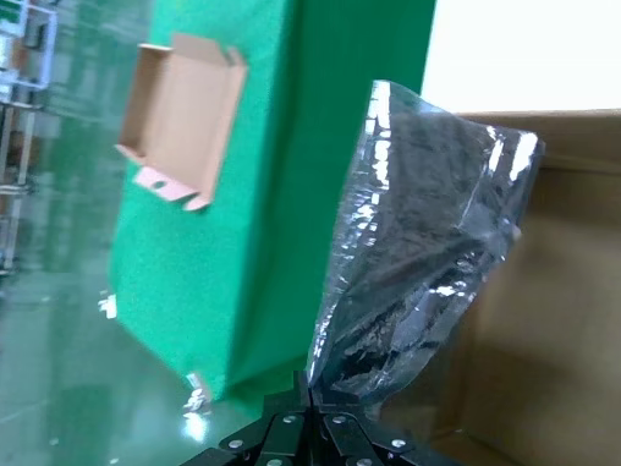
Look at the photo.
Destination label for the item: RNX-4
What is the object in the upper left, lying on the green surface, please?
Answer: An open cardboard box
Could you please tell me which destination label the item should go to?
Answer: RNX-4
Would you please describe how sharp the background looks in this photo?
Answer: The background on the left looks soft and blurry.
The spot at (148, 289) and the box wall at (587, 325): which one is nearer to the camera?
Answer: box wall at (587, 325)
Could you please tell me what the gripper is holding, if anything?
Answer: A clear plastic bag
